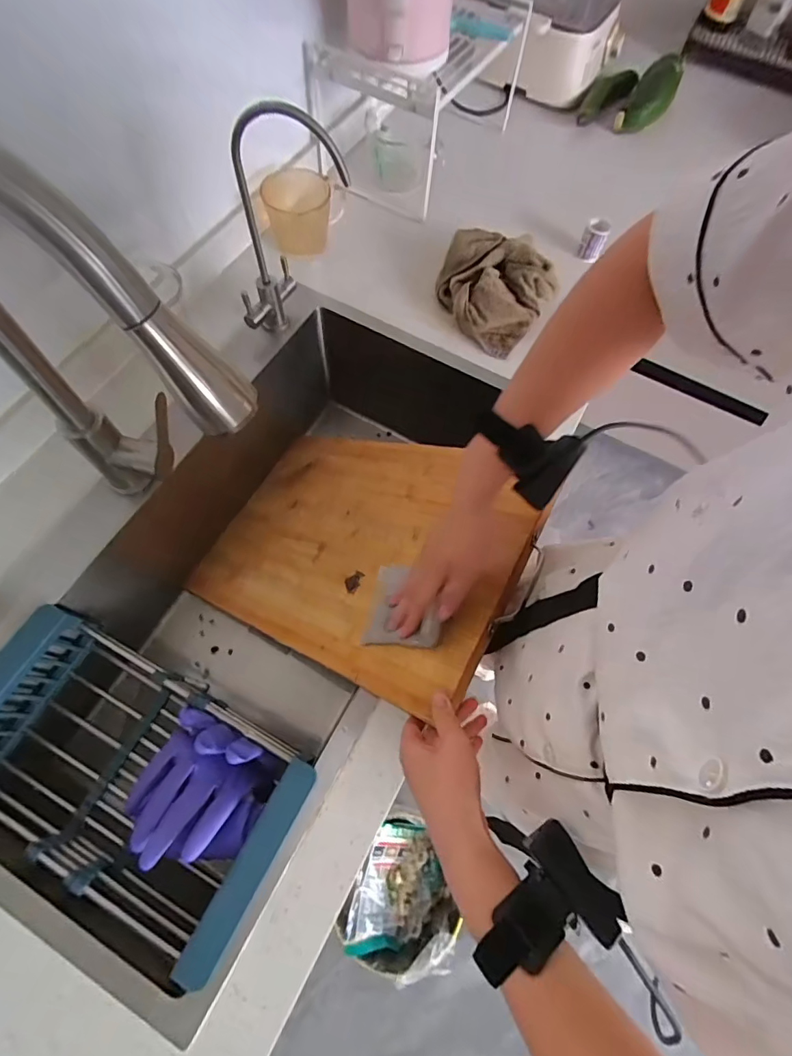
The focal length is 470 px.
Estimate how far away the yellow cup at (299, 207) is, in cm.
70.6
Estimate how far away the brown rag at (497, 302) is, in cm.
67.9
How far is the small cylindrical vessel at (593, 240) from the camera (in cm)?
72.6
